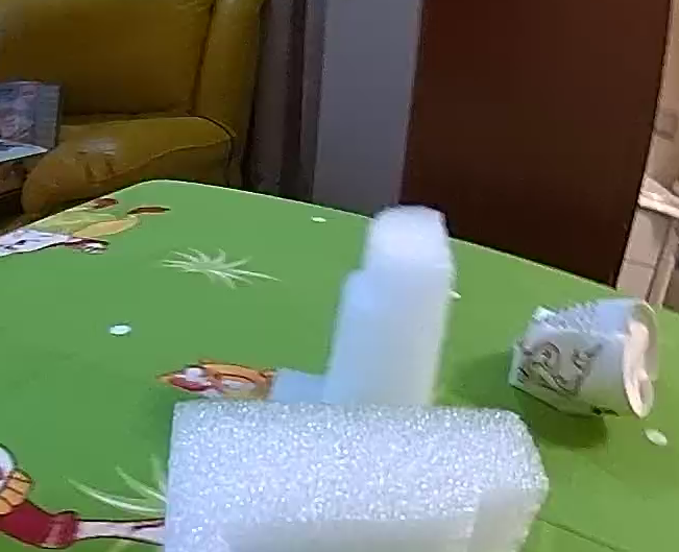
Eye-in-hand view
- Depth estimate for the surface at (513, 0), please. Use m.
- About 0.644 m
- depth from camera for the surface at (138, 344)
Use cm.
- About 30.9 cm
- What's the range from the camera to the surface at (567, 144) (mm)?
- About 688 mm
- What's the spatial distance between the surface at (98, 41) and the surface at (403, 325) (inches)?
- About 58.7 in
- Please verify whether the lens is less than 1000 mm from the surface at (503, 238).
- Yes
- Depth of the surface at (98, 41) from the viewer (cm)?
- About 144.8 cm
